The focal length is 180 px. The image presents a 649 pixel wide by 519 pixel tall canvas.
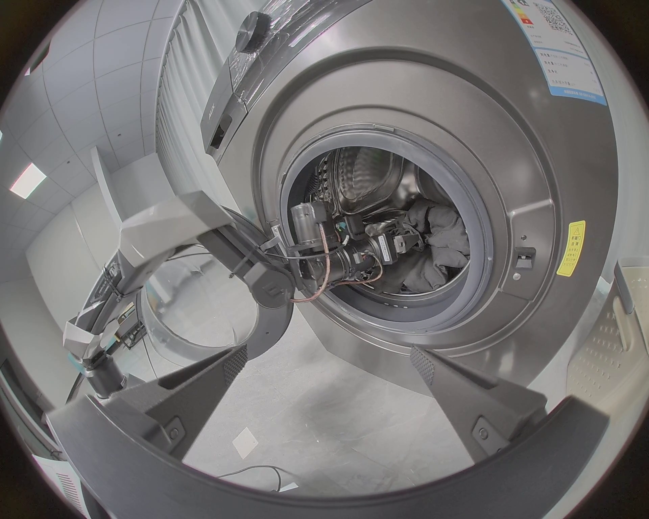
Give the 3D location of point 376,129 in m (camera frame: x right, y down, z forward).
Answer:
(0.047, -0.119, 0.135)

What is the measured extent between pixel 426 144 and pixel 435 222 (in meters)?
0.249

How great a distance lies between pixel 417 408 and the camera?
0.351 metres

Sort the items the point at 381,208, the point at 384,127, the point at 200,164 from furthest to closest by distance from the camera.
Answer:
the point at 200,164 → the point at 381,208 → the point at 384,127

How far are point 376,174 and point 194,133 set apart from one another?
5.994ft

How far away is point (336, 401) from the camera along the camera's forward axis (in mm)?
461

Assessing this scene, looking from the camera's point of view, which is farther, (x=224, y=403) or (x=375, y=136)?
(x=224, y=403)

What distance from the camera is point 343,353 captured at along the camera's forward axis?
1.760 feet

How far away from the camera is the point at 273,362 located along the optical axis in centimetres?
69.9

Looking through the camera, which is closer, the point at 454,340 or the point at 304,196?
the point at 454,340

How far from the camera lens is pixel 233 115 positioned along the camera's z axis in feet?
0.696

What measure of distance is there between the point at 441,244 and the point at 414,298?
0.116 meters

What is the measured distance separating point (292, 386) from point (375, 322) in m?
0.485

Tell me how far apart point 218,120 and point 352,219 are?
0.985 ft

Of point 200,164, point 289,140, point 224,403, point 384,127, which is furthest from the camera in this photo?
point 200,164

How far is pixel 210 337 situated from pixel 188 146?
2.088 meters

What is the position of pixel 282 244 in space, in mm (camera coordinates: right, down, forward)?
(-90, -30, 367)

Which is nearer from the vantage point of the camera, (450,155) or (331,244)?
(450,155)

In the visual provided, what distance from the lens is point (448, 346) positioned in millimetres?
227

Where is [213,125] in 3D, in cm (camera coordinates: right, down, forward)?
(-21.3, -25.5, 25.0)

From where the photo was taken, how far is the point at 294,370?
0.628 m

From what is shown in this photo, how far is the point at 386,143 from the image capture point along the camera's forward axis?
13.7cm

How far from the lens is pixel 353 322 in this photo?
0.370 meters
